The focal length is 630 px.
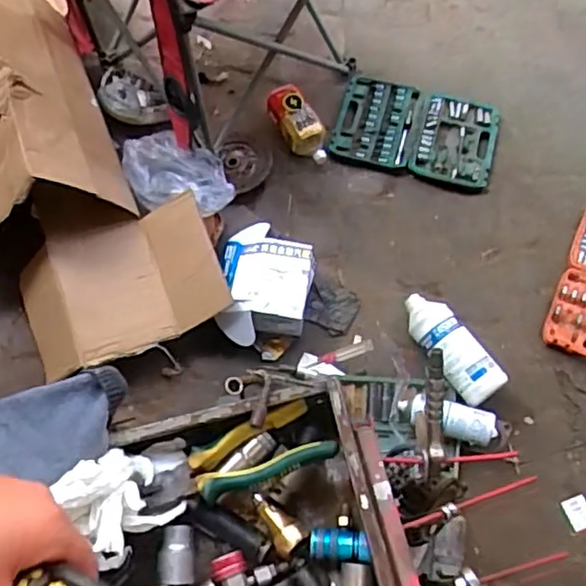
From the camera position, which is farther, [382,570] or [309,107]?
[309,107]

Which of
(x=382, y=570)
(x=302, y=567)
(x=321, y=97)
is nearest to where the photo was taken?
(x=382, y=570)

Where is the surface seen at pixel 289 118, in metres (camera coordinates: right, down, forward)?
(-0.009, -0.425, 1.535)

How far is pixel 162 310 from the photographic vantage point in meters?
1.29

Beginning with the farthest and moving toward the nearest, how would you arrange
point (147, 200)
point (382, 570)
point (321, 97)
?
1. point (321, 97)
2. point (147, 200)
3. point (382, 570)

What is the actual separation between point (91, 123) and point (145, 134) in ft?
0.42

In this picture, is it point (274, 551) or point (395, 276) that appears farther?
point (395, 276)

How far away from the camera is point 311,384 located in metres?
0.57

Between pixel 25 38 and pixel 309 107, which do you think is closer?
pixel 25 38

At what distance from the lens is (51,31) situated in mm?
1450

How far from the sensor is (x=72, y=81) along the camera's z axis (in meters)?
1.43

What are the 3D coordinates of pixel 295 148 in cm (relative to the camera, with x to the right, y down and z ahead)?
(0.7, -35.1, 152.5)

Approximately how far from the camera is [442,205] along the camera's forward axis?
58.63 inches

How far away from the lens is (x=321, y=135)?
4.993 feet

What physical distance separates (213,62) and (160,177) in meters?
0.46

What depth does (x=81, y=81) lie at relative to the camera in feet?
4.77

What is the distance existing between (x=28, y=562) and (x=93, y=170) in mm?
1104

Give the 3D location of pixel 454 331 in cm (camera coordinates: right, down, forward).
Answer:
(32.6, 7.7, 126.9)

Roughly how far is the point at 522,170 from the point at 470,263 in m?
0.28

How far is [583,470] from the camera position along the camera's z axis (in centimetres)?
123.6

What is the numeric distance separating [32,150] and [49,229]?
29.9cm

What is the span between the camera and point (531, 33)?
1.63m

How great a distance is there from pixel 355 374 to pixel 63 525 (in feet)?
3.22
